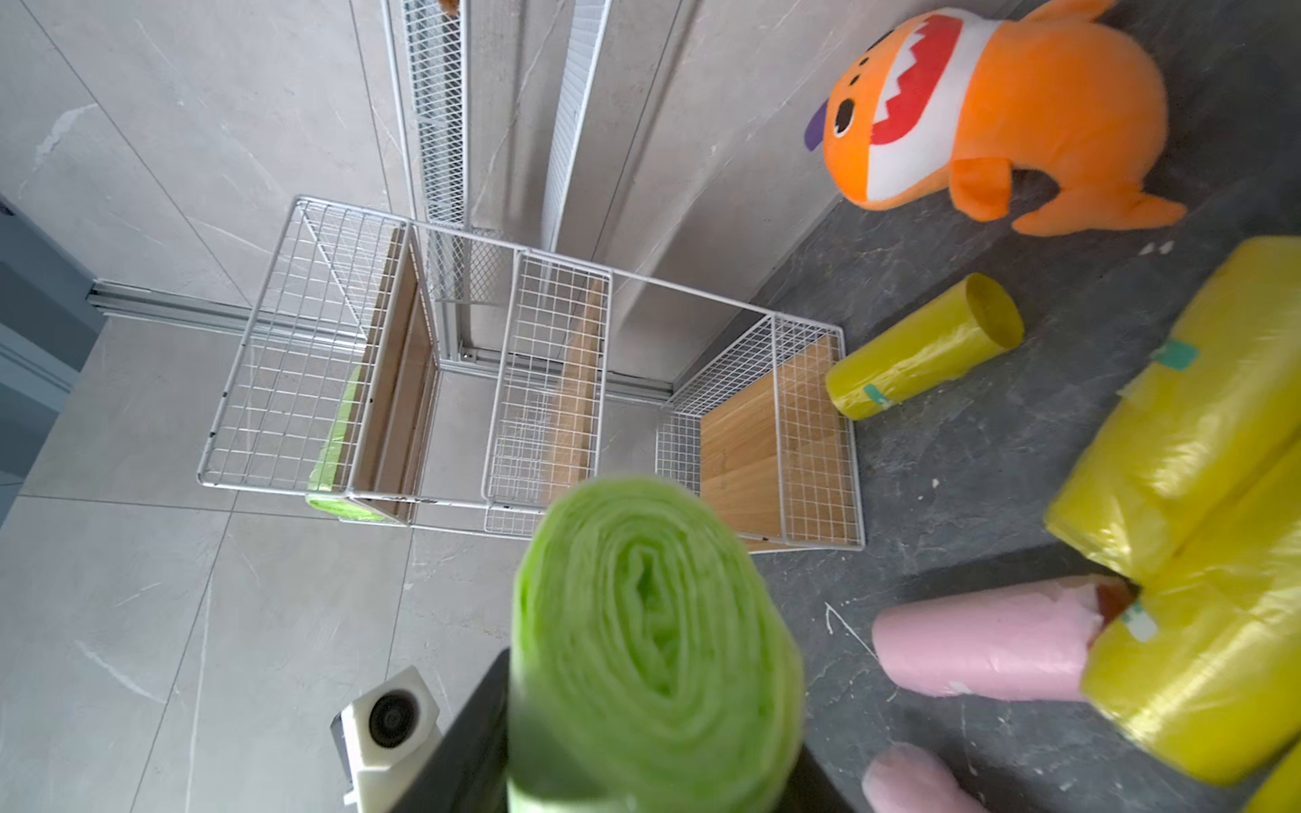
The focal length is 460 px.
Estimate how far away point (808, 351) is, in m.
0.481
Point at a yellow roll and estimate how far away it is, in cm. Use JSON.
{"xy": [964, 328], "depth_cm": 28.8}
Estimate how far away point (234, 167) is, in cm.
50.1
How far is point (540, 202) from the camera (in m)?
0.534
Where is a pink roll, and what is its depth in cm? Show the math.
Pixel: (1005, 641)
Endpoints: (873, 638), (1094, 638)
Size in pixels = 1094 - 873 = 221 px
Real size ≈ 12.3 cm
Depth = focal length · real size / size in pixels = 460 · 12.3 / 221 = 25.6 cm
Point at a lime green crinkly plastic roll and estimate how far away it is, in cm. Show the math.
Pixel: (630, 568)
Endpoints: (512, 645), (795, 645)
Size in pixels = 795 - 512 = 283 px
Real size ≈ 4.3 cm
Depth = focal length · real size / size in pixels = 460 · 4.3 / 283 = 7.0 cm
